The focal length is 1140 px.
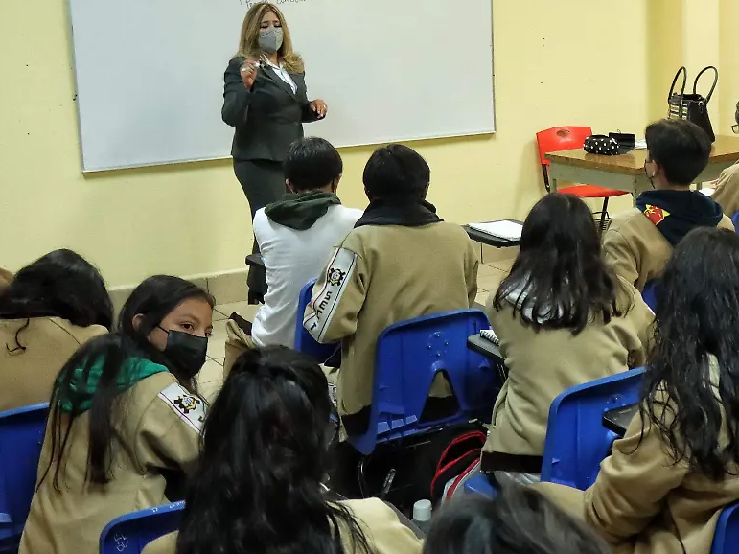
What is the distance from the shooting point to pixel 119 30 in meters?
5.48

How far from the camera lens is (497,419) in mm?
2715

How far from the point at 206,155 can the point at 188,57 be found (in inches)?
19.6

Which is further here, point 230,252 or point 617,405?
point 230,252

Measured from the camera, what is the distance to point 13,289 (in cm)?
262

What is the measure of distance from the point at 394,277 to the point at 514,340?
1.97 feet

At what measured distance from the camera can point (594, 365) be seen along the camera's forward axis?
2.66m

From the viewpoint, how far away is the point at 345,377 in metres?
3.31

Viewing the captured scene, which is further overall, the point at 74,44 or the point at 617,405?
the point at 74,44

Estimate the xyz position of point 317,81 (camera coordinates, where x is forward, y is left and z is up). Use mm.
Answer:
(5958, 269, 1016)

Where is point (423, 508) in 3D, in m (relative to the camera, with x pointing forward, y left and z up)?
(2.77, -0.13, -0.56)

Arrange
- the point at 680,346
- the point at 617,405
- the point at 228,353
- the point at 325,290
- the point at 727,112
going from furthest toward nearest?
the point at 727,112
the point at 228,353
the point at 325,290
the point at 617,405
the point at 680,346

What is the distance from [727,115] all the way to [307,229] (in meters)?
4.24

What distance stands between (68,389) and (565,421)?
1.03 m

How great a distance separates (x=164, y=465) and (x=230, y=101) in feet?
10.6

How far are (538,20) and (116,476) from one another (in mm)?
4861

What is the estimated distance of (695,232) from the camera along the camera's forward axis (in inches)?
79.8

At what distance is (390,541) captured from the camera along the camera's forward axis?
1672mm

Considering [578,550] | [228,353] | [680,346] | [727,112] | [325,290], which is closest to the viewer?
[578,550]

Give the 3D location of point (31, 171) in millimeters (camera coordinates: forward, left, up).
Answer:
(5510, 1606, 504)

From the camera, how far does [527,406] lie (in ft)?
8.69

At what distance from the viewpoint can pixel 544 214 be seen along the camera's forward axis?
273cm

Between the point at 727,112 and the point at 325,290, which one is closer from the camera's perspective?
the point at 325,290
